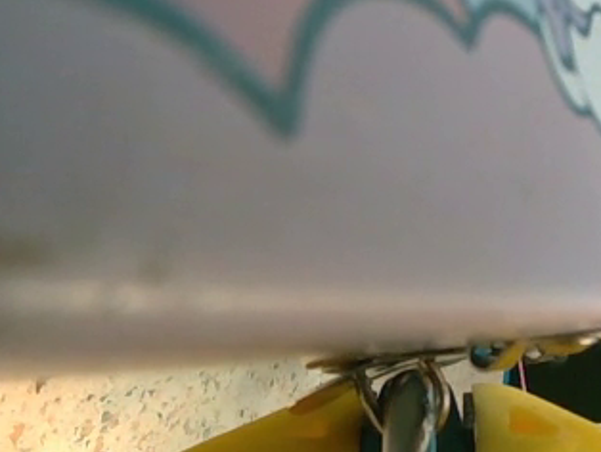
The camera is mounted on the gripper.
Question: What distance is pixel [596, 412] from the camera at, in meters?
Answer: 0.190 m

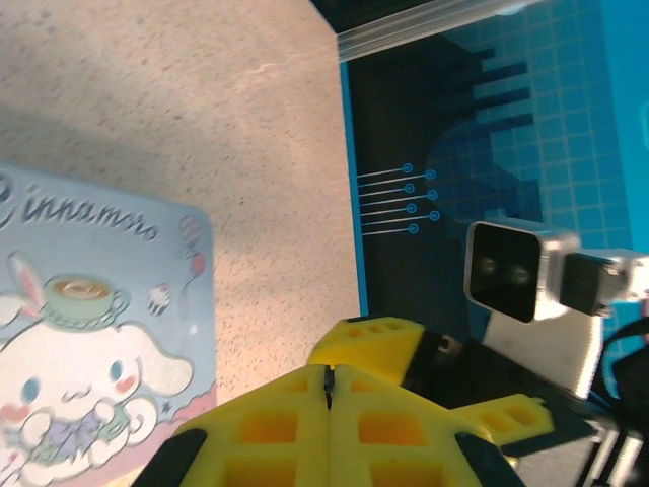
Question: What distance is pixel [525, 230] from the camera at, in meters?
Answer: 0.172 m

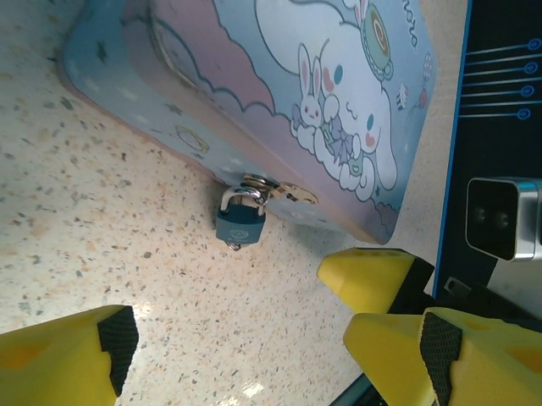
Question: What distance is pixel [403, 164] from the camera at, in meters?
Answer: 0.193 m

